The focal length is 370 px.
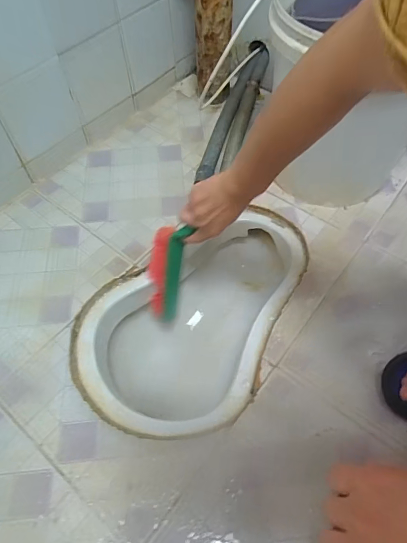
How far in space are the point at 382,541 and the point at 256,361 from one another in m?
0.357

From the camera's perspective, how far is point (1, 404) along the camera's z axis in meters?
0.528

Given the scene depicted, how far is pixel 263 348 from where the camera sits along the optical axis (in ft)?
1.920

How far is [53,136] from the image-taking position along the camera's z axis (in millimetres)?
780

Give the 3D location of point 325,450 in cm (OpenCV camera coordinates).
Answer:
(16.1, 23.5, 48.8)

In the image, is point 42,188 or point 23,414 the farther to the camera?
point 42,188

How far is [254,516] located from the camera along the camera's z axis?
45.4 cm

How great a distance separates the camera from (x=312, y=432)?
0.502 metres

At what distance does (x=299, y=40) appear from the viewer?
50.6 centimetres

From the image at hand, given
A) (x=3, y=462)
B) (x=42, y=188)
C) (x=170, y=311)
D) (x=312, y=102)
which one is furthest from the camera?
(x=42, y=188)

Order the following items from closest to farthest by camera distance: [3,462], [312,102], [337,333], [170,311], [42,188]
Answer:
[312,102], [3,462], [337,333], [170,311], [42,188]

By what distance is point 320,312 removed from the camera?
603 mm

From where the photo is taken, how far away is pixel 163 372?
75.1 cm

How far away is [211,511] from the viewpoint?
1.516ft

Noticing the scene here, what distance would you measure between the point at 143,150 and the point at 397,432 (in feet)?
2.321

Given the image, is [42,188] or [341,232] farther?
[42,188]

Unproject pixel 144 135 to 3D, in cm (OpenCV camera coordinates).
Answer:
(-13.7, -31.5, 86.1)

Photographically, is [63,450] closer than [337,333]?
Yes

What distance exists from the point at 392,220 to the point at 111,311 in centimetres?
55.0

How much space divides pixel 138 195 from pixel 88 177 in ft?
0.407

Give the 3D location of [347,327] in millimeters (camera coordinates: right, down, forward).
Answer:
(228, 89, 586)

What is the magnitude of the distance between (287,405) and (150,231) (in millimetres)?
390

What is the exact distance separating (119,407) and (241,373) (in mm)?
186
